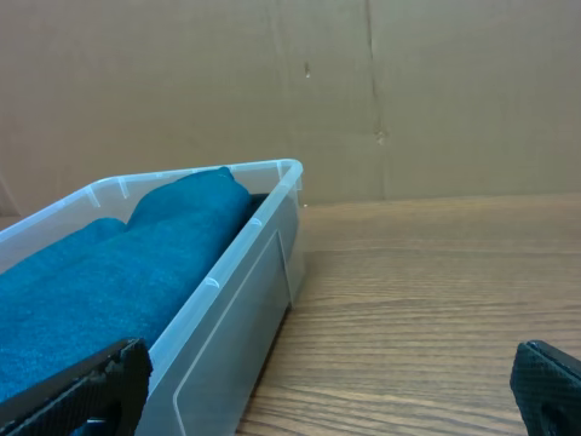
(1) how far forward along the gripper's axis is the blue cloth at pixel (98, 291) relative to the finger tips
In centimeters, please. Roughly is fine. Say it as you would aloud.
Solution: Fourteen centimetres
(2) Is the fingertip distance to the container at pixel (208, 351) shorter than 9 centimetres? Return a boolean.
Solution: False
(3) Left or right of the claw is the blue cloth at pixel (98, 291)?
Solution: Left
